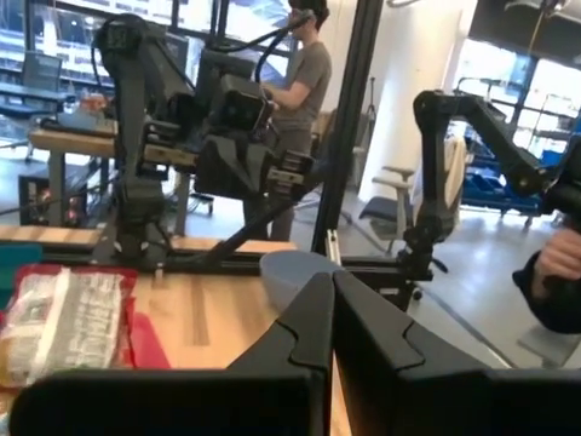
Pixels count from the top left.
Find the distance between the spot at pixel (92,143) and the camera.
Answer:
I'd say 1.79 m.
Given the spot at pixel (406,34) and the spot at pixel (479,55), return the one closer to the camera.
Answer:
That's the spot at pixel (406,34).
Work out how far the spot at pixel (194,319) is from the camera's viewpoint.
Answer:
I'd estimate 0.60 m.
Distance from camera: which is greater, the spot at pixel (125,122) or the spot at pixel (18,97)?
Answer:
Probably the spot at pixel (18,97).
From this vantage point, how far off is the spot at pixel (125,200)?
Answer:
Estimated at 0.65 m.
